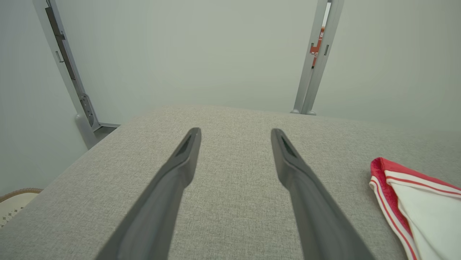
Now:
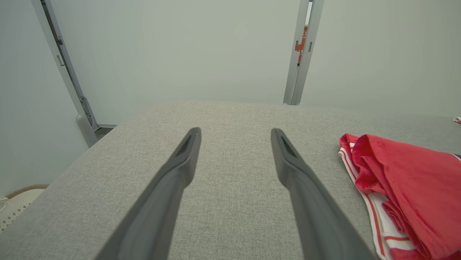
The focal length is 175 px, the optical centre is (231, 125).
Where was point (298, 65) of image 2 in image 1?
[312, 68]
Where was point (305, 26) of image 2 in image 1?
[322, 28]
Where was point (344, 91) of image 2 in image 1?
[360, 99]
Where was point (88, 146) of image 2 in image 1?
[87, 146]
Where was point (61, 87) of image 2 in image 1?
[59, 85]
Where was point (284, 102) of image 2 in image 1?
[295, 107]
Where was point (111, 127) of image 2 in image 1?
[113, 126]
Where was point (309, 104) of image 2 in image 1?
[322, 112]
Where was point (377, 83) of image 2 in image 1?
[397, 92]
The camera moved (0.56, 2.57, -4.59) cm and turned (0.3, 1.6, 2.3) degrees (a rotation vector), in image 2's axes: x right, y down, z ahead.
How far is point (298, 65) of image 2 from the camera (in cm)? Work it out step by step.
In image 1: (312, 68)
Lens distortion: small
With the camera's turn undone = (312, 68) rotated by (-0.3, -1.6, -2.3) degrees = (304, 67)
Disparity in x = 304 − 298 = 6 px, too small to triangulate
Depth by eye ≈ 73.1 cm
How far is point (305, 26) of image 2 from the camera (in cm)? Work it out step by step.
In image 1: (322, 28)
Lens distortion: small
With the camera's turn undone = (322, 28) rotated by (-0.3, -1.6, -2.3) degrees = (312, 27)
Disparity in x = 312 − 305 = 7 px, too small to triangulate
Depth by eye ≈ 65.6 cm
